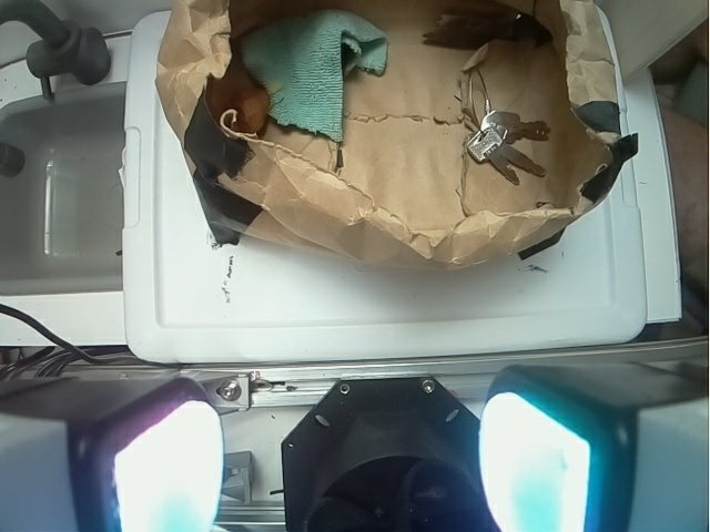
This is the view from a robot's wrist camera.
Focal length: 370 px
[request] Let me know the depth of the point at <237, 292>.
[reply] About 11.0 inches
[request] Let me know the depth of the keys near <500, 140>.
[reply] About 10.8 inches
[request] Let me know the depth of the point at <581, 90>.
[reply] About 7.1 inches
[request] Let me know the depth of the point at <204, 305>.
[reply] About 11.0 inches
[request] Let me know the depth of the teal cloth near <311, 61>.
[reply] About 10.1 inches
[request] Let me know the depth of the point at <115, 369>.
[reply] About 10.9 inches
[request] Give the depth of the point at <40, 216> relative to the camera.
[reply] About 11.4 inches
